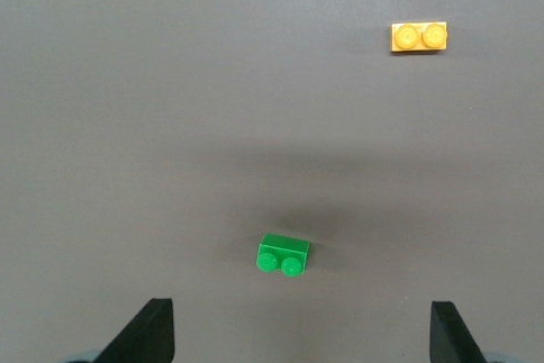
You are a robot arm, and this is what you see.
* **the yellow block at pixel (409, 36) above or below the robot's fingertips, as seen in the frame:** above
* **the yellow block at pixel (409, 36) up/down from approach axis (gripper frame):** 0.16 m up
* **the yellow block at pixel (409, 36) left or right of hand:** right
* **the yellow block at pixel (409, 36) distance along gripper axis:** 0.34 m
